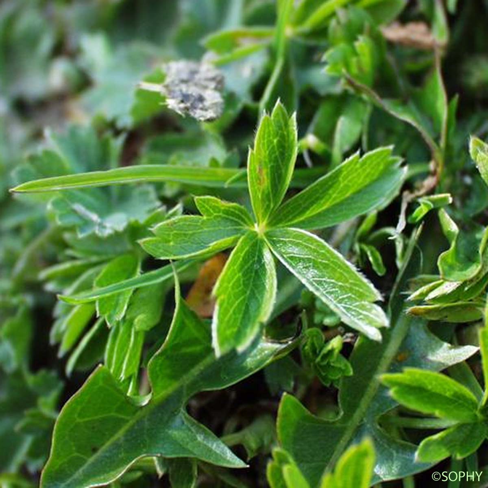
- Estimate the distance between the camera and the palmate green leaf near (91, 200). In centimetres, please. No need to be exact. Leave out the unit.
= 15
